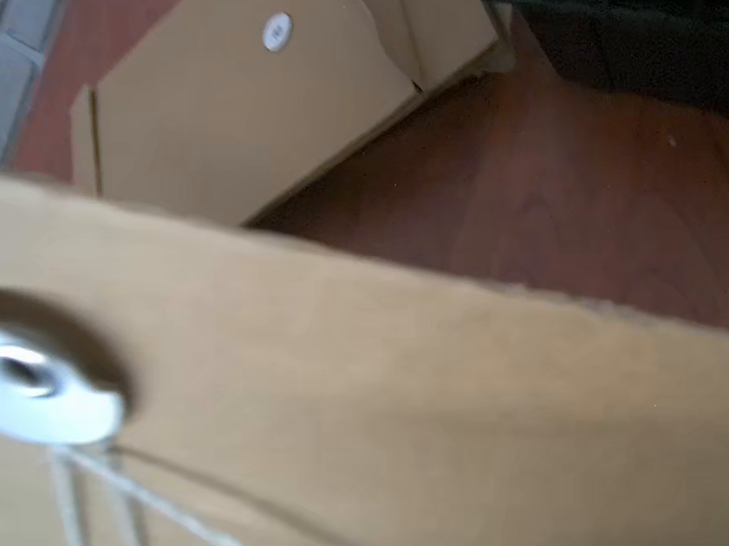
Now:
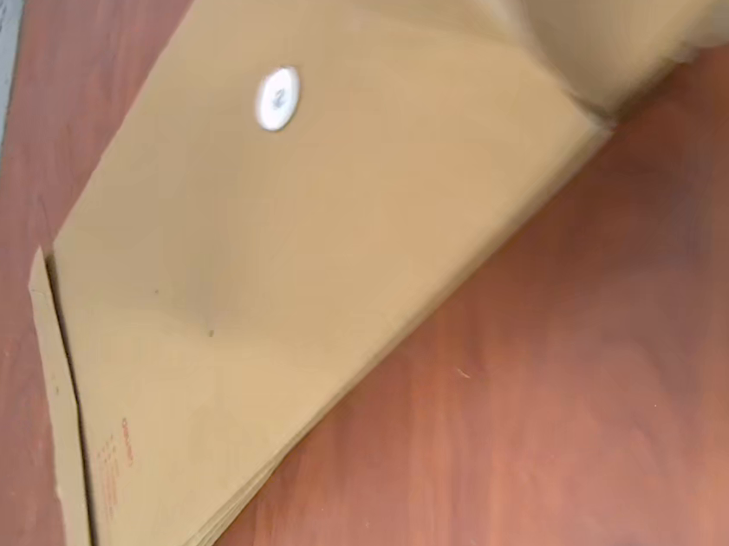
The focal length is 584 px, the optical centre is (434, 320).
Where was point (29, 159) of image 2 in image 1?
[87, 14]
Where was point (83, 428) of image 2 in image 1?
hidden
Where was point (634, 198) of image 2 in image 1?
[450, 143]
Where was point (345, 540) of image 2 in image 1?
hidden
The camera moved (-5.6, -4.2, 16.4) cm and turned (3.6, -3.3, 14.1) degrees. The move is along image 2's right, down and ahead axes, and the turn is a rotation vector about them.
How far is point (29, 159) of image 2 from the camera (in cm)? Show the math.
Same point in image 1: (87, 14)
Lens distortion: small, but non-square pixels can throw off triangulation
Depth by eye ≈ 41.8 cm
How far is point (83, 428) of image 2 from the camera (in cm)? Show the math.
Same point in image 1: hidden, so can't triangulate
Depth by eye ≈ 31.9 cm
